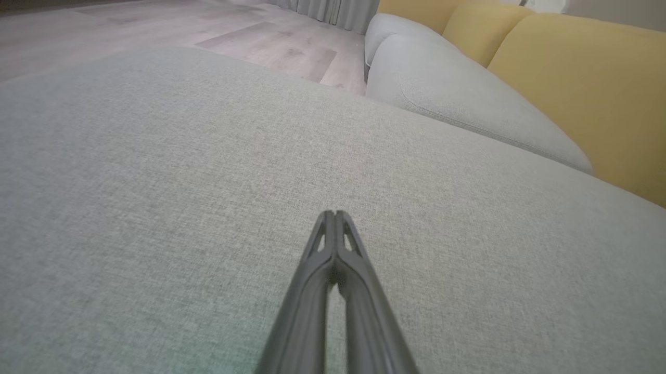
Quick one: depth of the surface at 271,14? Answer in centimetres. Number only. 254
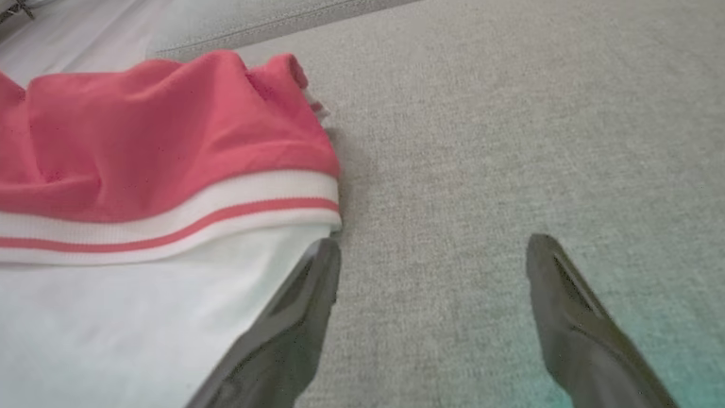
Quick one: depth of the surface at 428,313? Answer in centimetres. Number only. 12
